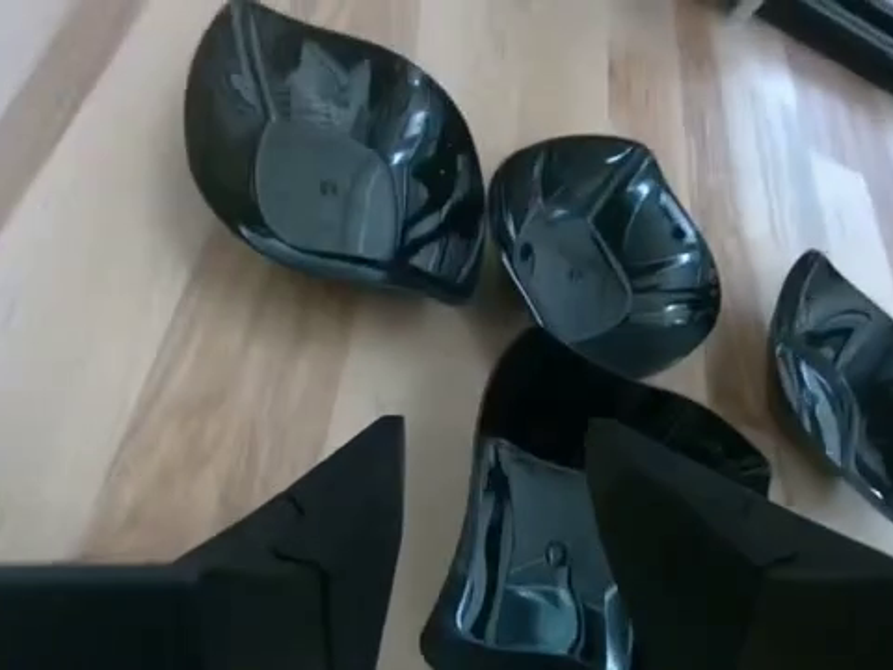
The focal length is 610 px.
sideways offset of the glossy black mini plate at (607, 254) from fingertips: Right by 4 centimetres.
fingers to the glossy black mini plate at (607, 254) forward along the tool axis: 10 centimetres.
